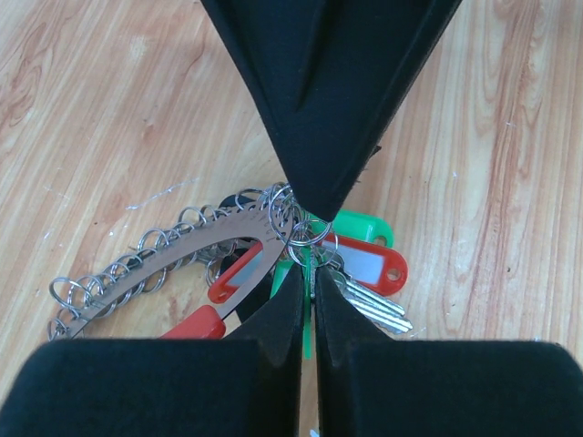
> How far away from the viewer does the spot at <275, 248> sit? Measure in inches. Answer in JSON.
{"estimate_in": 6.9}
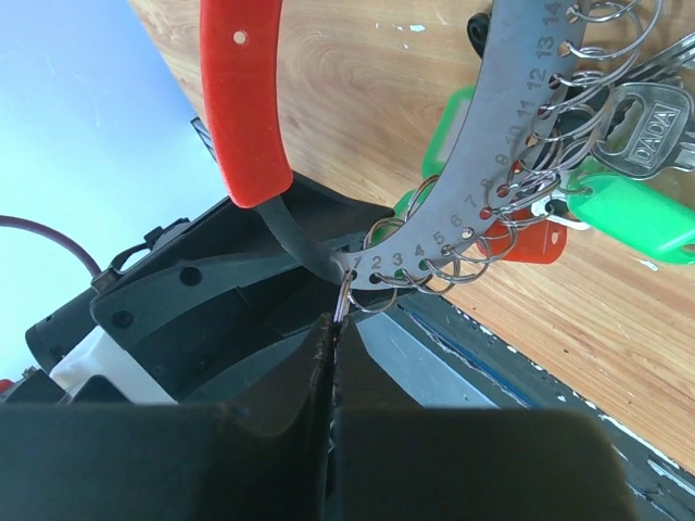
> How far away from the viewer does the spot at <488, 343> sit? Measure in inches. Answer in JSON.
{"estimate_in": 13.5}
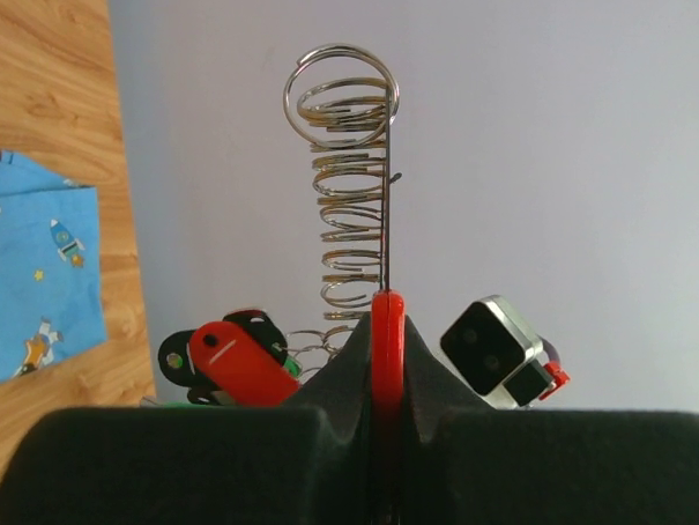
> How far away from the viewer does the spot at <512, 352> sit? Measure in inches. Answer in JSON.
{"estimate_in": 10.2}
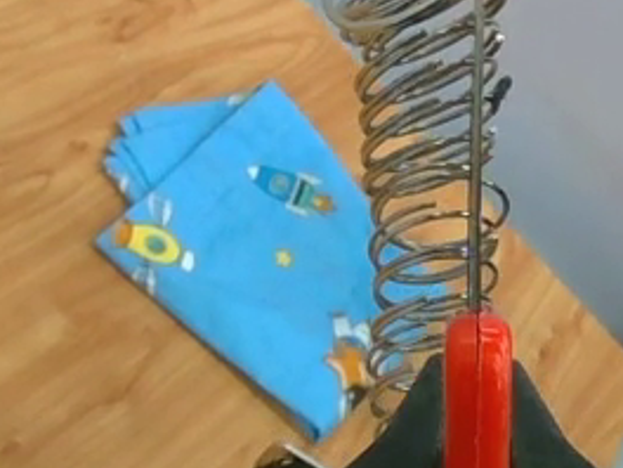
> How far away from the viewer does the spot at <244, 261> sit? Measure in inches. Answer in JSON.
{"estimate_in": 23.1}
